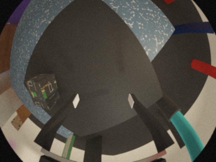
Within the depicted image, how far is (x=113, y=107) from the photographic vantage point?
0.20 m

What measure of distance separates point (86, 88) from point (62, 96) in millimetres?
87

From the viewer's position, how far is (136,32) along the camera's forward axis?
127 millimetres

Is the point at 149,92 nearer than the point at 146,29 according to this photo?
No

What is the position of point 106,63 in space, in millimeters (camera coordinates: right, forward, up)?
(-4, 151, 38)

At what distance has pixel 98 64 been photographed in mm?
152

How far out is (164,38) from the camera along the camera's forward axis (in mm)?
126

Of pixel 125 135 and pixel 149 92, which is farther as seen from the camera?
pixel 125 135

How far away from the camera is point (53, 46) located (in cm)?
13.0

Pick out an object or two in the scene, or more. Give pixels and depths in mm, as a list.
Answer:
- box [43,90]: 115 mm

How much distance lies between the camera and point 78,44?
134 millimetres

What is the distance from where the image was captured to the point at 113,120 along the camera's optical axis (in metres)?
0.22

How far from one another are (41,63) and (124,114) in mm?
299

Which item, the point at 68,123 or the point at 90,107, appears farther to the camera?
the point at 68,123

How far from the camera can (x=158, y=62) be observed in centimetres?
98.7

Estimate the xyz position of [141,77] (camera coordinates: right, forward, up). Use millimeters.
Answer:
(82, 165, 9)

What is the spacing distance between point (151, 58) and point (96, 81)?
5.73 inches

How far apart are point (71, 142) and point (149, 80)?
273.9 cm
